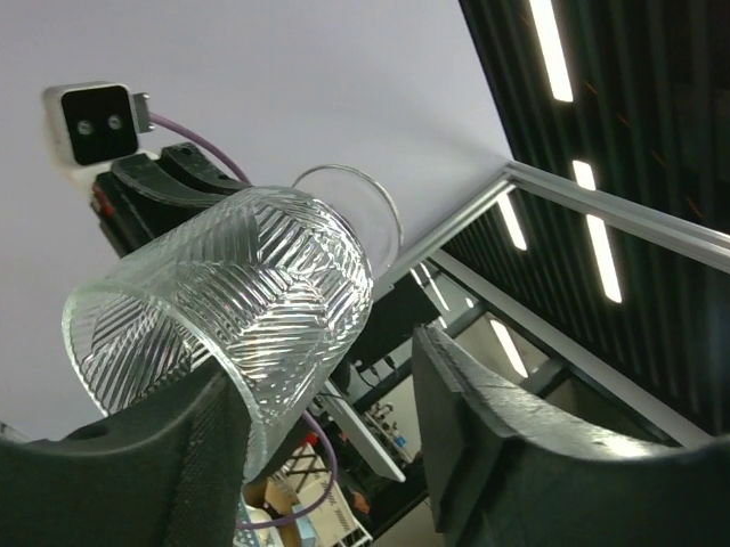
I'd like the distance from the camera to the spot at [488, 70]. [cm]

270.7 centimeters or so.

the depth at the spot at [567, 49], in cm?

It's 218.4 centimeters away.

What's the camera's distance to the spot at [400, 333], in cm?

Estimated at 103.2 centimeters.

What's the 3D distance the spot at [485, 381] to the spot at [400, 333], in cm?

Close to 93.6 centimeters.

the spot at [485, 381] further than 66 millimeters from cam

Yes.

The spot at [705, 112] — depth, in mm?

The camera is 1840 millimeters from the spot at [705, 112].

